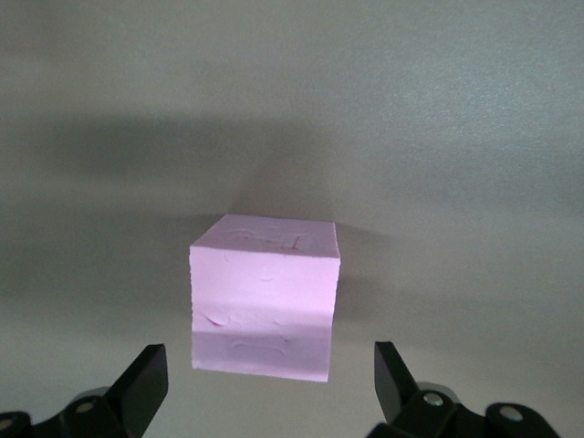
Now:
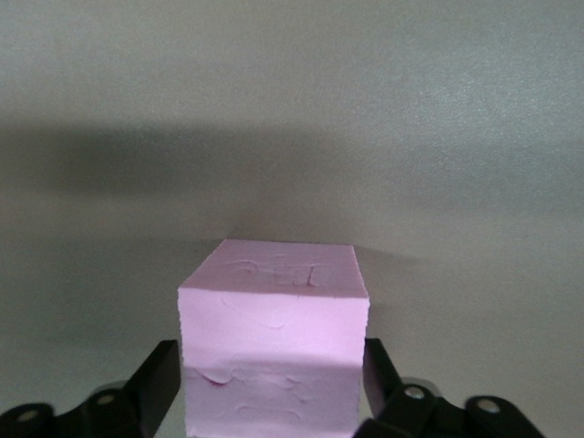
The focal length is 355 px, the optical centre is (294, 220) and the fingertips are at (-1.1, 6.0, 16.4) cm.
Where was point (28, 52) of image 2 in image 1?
[62, 49]
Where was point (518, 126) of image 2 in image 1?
[475, 126]
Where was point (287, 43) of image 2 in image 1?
[284, 49]
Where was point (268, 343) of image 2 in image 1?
[260, 292]
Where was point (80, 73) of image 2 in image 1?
[107, 68]
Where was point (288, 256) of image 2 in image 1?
[279, 228]
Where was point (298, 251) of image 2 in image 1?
[288, 225]
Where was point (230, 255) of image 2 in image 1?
[231, 226]
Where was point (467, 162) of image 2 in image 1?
[432, 155]
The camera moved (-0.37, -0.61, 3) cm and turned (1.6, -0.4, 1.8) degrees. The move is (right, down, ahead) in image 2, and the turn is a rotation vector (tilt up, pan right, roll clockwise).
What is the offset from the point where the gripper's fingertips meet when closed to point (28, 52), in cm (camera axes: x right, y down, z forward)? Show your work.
Match in image 1: (62, 49)
Lens distortion: small
Without the rotation = (62, 49) rotated by (-1.6, 0.4, -1.8) degrees = (63, 69)
Disparity in x = 63 - 28 = 35 px
Pixels from centre = 63 - 294 = -231 px
Depth = (focal length × move right - pixels from centre × move ahead) / disparity = (355 × (-0.37) - (-231) × 3) / 35 = (-131.35 - (-693)) / 35 = 561.65 / 35 = 16.0 cm
Right of the camera ≈ -12.1 cm
Down from the camera ≈ -7.7 cm
From the fingertips = (right, down, depth) - fingertips = (-12.1, -7.7, 16.0) - (-1.1, 6.0, 16.4) = (-11.0, -13.7, -0.4) cm
Between the fingers? no
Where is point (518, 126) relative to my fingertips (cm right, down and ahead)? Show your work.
Match in image 1: (475, 126)
Lens distortion: small
Without the rotation = (475, 126) rotated by (-1.6, 0.4, -1.8) degrees = (474, 131)
Disparity in x = 474 - 518 = -44 px
Pixels from centre = 474 - 294 = 180 px
Depth = (focal length × move right - pixels from centre × move ahead) / disparity = (355 × (-0.37) - 180 × 3) / (-44) = (-131.35 - 540) / (-44) = -671.35 / (-44) = 15.3 cm
Right of the camera ≈ 9.9 cm
Down from the camera ≈ -4.1 cm
From the fingertips = (right, down, depth) - fingertips = (9.9, -4.1, 15.3) - (-1.1, 6.0, 16.4) = (11.0, -10.1, -1.1) cm
Between the fingers? no
